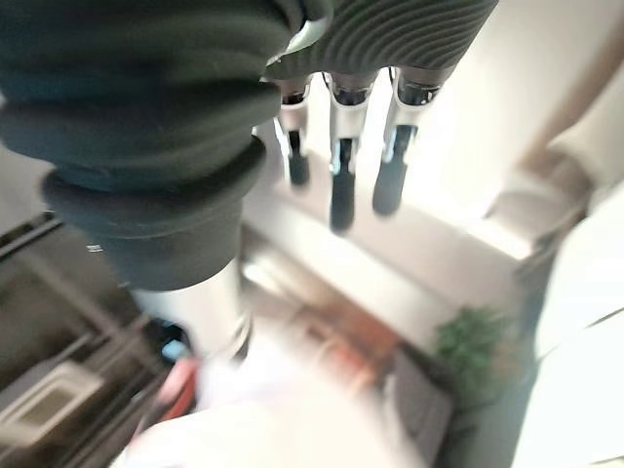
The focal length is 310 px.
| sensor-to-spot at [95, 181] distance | 71 mm |
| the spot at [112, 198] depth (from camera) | 75 mm |
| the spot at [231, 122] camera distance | 60 mm |
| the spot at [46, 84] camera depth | 48 mm |
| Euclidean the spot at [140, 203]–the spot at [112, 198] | 12 mm |
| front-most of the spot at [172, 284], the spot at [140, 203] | the spot at [140, 203] |
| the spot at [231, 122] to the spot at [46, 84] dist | 29 mm |
